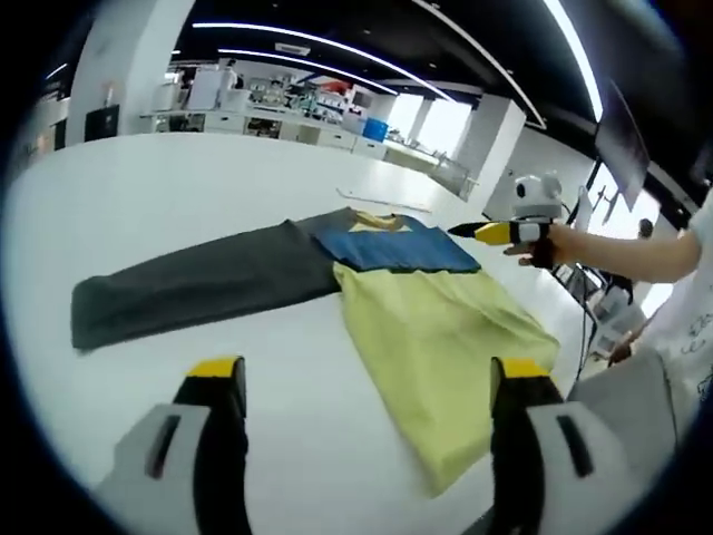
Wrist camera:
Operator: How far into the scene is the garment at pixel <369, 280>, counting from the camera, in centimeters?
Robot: The garment at pixel <369, 280> sits about 28.1 cm away.
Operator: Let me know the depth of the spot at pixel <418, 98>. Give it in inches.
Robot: Depth: 226.6 in.
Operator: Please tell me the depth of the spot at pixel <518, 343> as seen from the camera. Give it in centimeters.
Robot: Close to 28.3 cm.
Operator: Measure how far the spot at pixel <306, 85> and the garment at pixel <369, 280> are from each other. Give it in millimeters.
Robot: 6729 mm or so.
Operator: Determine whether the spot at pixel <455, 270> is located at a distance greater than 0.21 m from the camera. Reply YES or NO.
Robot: YES.
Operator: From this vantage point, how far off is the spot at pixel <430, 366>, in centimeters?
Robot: Estimated at 20.9 cm.
